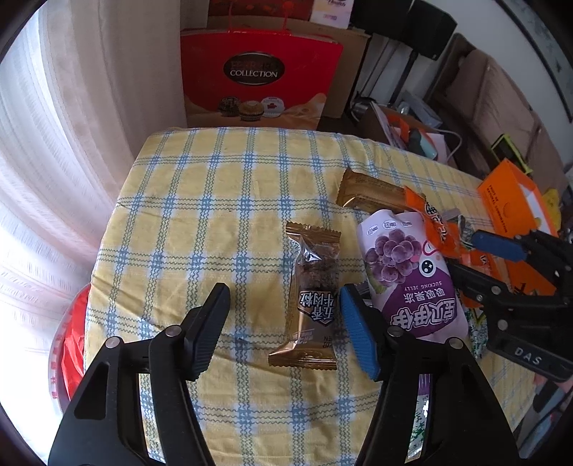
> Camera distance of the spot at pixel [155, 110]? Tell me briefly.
Along the camera's viewing axis, the spot at pixel [155, 110] is 22.5 centimeters out.
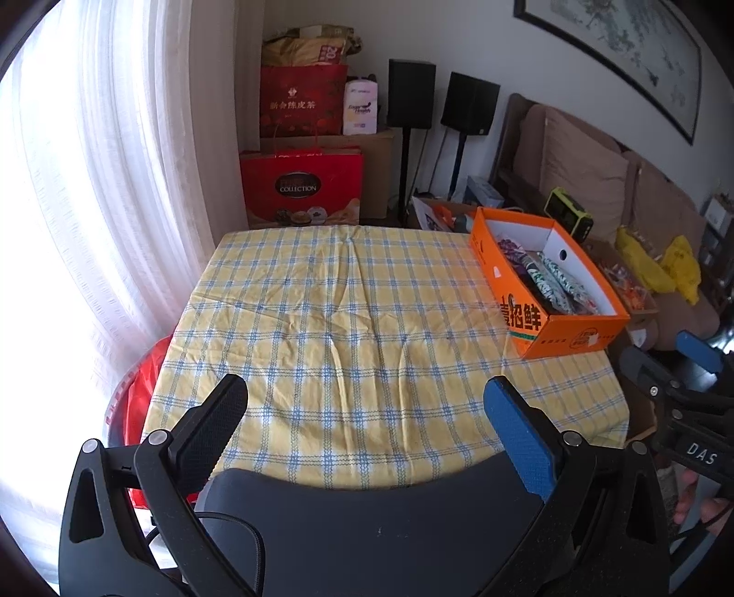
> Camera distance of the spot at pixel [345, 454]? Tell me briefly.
Along the camera's viewing axis, the spot at pixel [345, 454] is 21.5 centimeters out.
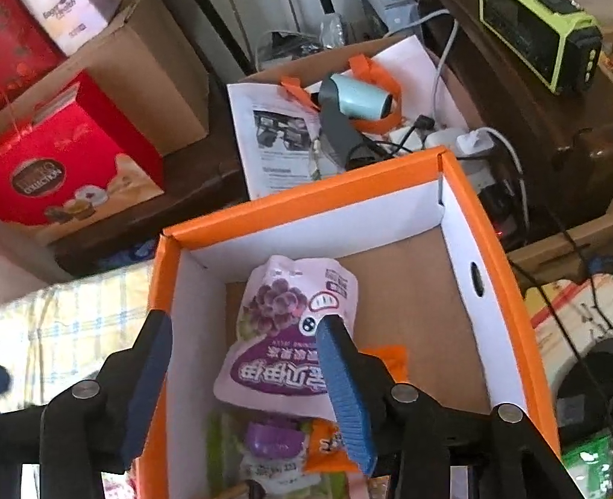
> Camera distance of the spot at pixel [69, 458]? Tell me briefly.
Along the camera's viewing axis, the spot at pixel [69, 458] is 5.0 centimeters out.
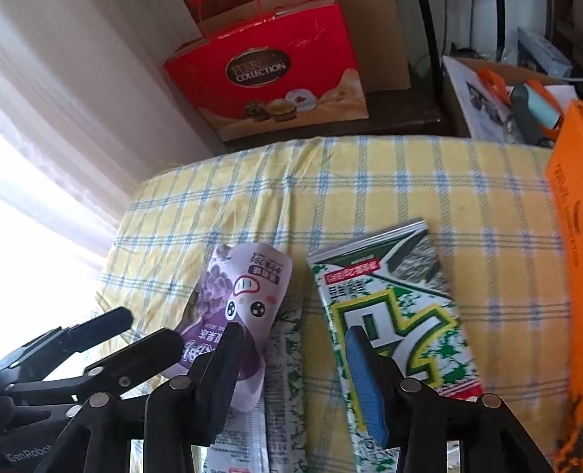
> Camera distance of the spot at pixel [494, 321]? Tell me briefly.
Along the camera's viewing axis, the spot at pixel [494, 321] is 12.3 centimeters out.
